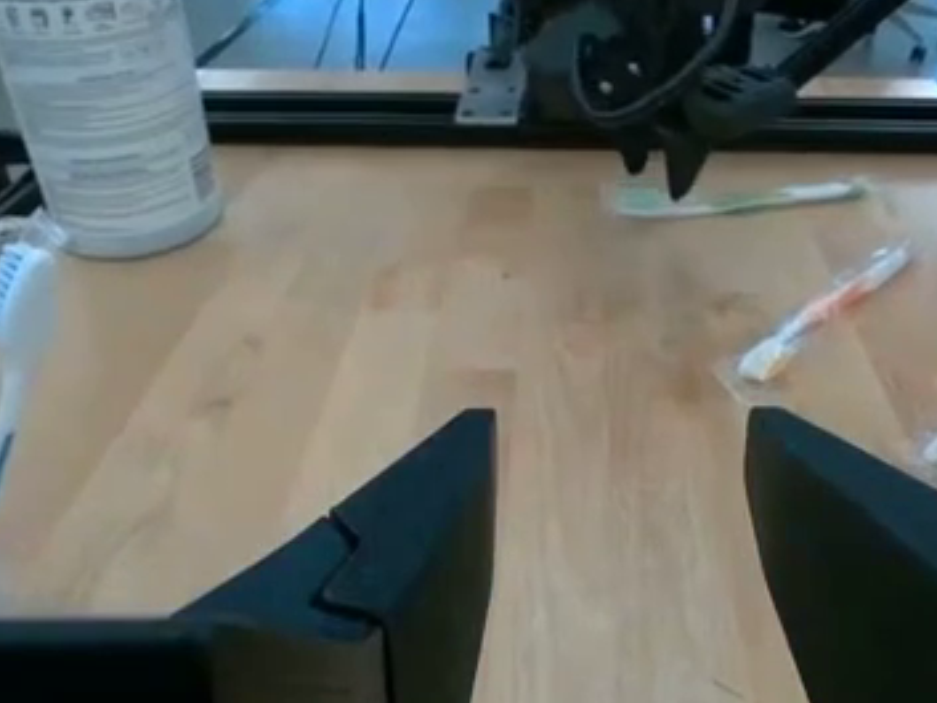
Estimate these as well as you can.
Measured along the approach axis, the fingertips are short of the toothbrush seen at (19, 295) by 10.4 cm.
The arm's lateral step to align the jaws with the toothbrush seen at (19, 295) is 14.1 cm left.
